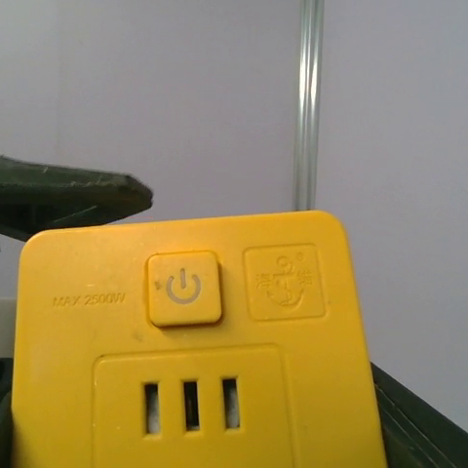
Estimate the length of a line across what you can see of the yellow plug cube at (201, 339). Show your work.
Actual size ~ 5.7 cm
Opposite edges: (17, 339), (364, 339)
Apparent size = 364 - 17 = 347 px
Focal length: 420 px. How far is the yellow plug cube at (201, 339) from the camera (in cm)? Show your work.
Depth = focal length * actual size / apparent size = 420 * 5.7 / 347 = 6.9 cm
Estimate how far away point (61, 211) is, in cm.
14.2
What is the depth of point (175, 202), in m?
0.655
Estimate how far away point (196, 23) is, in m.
0.642
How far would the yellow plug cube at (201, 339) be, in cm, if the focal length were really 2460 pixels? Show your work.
Depth = focal length * actual size / apparent size = 2460 * 5.7 / 347 = 40.4 cm
